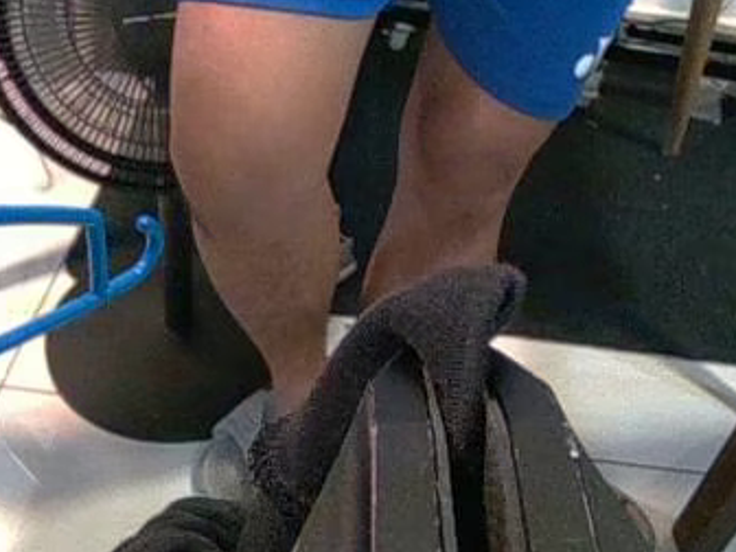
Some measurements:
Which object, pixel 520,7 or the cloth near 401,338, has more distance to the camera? Pixel 520,7, by depth.
